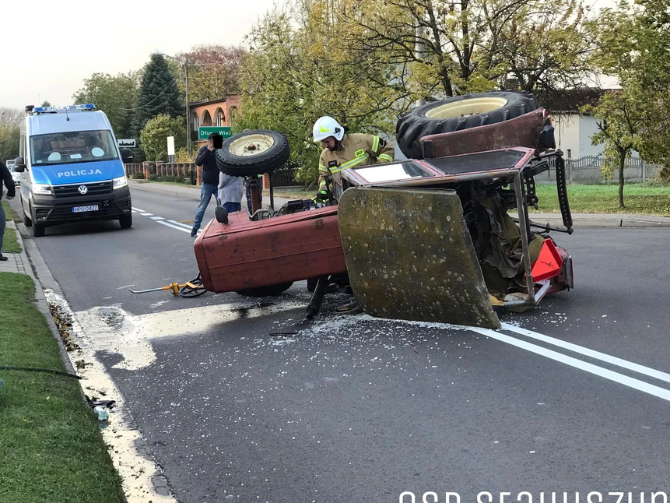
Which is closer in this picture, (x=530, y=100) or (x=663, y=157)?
(x=530, y=100)

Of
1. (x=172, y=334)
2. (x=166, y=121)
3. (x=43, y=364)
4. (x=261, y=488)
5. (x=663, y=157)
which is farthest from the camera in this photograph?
(x=166, y=121)

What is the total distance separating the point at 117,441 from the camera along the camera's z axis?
4574 mm

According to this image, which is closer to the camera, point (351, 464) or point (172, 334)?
point (351, 464)

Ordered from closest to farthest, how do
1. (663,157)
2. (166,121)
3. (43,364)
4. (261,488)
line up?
(261,488)
(43,364)
(663,157)
(166,121)

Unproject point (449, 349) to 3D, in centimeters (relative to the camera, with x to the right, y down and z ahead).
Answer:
(87, 75, 592)

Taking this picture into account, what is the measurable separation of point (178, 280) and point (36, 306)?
2.15m

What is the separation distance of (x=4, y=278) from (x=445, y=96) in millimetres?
15336

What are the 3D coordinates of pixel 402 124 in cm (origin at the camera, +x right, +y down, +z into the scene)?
(74, -139, 854)

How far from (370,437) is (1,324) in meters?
4.11

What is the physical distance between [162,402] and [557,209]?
15524 millimetres

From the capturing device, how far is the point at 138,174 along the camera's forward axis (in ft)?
233

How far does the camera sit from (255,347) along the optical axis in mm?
6498

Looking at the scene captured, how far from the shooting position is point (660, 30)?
16.7 metres

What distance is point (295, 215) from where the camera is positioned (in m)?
7.08

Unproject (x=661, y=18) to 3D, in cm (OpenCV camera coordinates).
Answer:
(691, -494, 1660)

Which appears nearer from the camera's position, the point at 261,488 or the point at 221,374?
the point at 261,488

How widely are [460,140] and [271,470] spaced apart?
438cm

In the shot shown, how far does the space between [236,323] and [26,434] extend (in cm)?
346

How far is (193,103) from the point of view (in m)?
71.4

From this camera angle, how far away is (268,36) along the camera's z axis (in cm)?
2926

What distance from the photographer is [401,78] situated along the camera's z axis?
893 inches

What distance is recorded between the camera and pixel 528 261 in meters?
6.25
